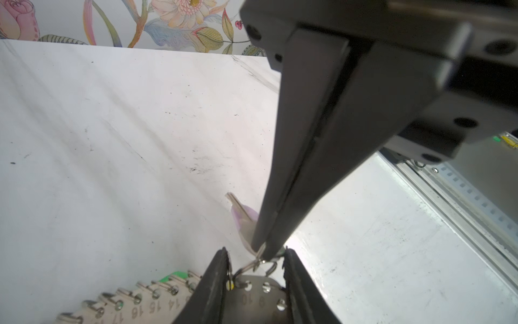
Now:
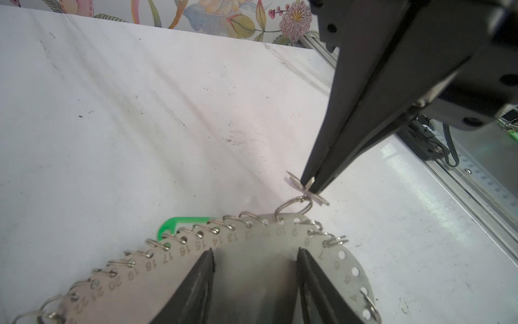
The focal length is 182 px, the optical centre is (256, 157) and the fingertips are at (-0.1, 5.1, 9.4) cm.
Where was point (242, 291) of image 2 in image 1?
out of view
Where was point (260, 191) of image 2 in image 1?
[228, 225]
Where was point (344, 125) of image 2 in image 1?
[291, 186]
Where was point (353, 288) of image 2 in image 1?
out of view
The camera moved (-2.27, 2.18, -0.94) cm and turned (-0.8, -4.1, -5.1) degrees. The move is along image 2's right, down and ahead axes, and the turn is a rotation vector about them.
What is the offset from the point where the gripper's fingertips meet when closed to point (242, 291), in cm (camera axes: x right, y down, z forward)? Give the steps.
In image 1: out of view, so can't triangulate
Estimated depth ~ 8.8 cm
Right of the camera ~ -0.7 cm
Down from the camera ~ 6.0 cm
Offset = (right, down, depth) - fingertips = (-0.7, 6.0, 8.8) - (-0.1, 5.1, 9.4) = (-0.6, 0.9, -0.6) cm
Between the fingers? yes
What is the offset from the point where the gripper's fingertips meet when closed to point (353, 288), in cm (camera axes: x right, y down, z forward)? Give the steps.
In image 1: out of view, so can't triangulate
Estimated depth ~ 9.1 cm
Right of the camera ~ 4.9 cm
Down from the camera ~ 6.2 cm
Offset = (right, down, depth) - fingertips = (4.9, 6.2, 9.1) - (-0.1, 5.1, 9.4) = (5.0, 1.1, -0.3) cm
Between the fingers? maybe
